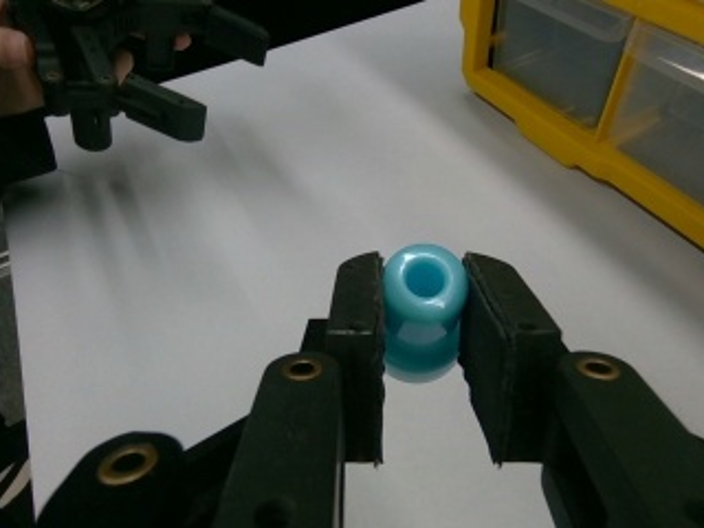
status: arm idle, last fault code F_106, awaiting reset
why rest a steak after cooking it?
Resting lets the juices settle back into the meat so fewer run out when you cut it.
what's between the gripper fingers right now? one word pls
Bead
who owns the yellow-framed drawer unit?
Can't tell from a photo.
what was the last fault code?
F_106
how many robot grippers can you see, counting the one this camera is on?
There are two grippers in view.
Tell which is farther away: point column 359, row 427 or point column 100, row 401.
point column 100, row 401
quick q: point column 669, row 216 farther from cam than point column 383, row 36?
no
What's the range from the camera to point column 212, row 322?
approximately 28.1 centimeters
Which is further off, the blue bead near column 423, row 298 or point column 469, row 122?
point column 469, row 122
